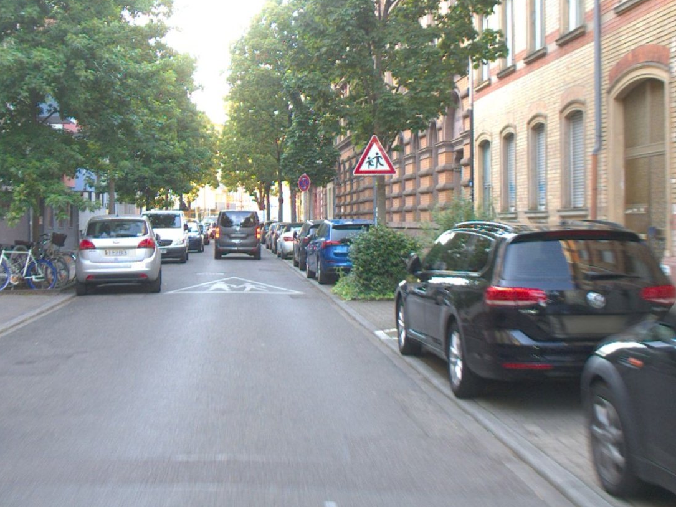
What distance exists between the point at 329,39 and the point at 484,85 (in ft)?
29.8

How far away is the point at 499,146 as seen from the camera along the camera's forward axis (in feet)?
85.0

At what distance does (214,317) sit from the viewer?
15767 millimetres

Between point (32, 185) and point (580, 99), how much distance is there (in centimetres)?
1108

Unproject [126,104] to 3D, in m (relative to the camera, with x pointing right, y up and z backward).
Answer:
(-4.89, 3.28, -22.94)

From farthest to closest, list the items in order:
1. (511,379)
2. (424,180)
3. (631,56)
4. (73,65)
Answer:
(424,180) > (73,65) > (631,56) > (511,379)

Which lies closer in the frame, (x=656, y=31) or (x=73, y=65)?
(x=656, y=31)

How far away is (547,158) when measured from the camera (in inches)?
871

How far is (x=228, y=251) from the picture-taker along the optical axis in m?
38.9

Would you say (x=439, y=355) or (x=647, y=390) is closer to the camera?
(x=647, y=390)

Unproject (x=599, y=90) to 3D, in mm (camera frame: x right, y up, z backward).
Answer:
(4788, 2867, -18764)

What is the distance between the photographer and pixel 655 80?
54.3 feet

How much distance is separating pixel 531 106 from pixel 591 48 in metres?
3.95

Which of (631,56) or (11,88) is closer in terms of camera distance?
(631,56)

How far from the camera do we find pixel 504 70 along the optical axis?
25.7 meters

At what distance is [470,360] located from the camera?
8539 mm

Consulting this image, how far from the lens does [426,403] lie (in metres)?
8.74

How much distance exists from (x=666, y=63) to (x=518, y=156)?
8.32m

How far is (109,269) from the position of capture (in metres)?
20.4

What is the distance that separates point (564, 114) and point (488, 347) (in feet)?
45.8

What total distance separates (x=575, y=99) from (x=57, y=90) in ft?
34.2

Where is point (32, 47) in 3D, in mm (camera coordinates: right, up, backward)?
(-6373, 4094, -20464)

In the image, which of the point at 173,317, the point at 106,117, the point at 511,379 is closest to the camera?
the point at 511,379
